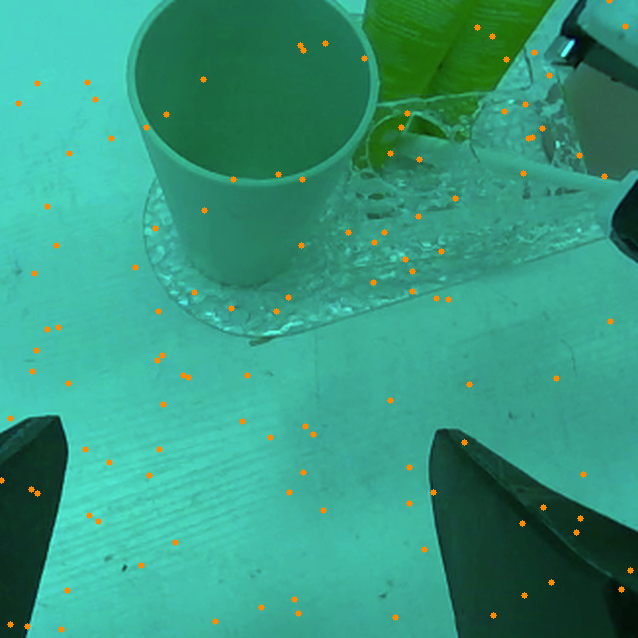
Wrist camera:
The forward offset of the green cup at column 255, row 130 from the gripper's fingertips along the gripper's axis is 22.3 centimetres.
